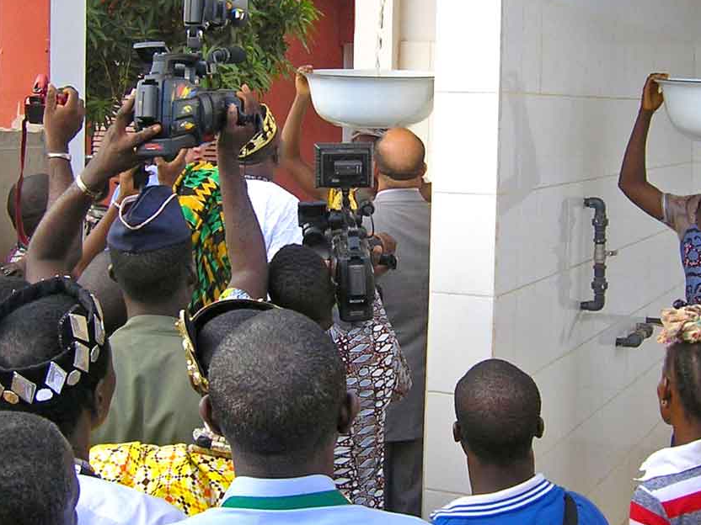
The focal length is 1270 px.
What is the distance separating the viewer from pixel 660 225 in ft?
20.3

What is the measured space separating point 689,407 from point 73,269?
1.67 meters

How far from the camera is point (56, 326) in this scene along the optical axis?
2.25m

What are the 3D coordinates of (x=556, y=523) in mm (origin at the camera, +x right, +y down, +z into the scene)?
(390, 493, 2442)

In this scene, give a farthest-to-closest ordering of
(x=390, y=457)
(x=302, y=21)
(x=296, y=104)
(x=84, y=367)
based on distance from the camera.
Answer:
1. (x=302, y=21)
2. (x=296, y=104)
3. (x=390, y=457)
4. (x=84, y=367)

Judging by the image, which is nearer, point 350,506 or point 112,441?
point 350,506

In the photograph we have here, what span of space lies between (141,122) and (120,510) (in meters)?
1.25

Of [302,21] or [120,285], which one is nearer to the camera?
[120,285]

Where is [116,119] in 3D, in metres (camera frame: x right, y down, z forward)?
(-0.58, -0.36, 3.14)

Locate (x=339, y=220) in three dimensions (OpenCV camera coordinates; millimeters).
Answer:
(-28, -113, 3414)

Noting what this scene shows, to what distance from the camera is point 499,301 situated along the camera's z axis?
4020mm

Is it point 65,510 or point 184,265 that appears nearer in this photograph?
point 65,510

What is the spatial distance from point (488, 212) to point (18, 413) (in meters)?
2.40

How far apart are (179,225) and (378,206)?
4.97 feet

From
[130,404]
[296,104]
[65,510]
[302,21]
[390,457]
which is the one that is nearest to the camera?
[65,510]

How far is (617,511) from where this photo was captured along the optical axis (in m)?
5.44

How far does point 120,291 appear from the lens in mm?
3513

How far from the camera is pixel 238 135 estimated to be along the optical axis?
10.0 feet

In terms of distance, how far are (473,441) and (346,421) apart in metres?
0.59

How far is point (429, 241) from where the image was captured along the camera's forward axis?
4.38 metres

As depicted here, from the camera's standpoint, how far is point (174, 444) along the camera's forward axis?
269 cm

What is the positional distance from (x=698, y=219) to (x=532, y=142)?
2.48ft

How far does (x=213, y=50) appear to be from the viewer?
3.28 m
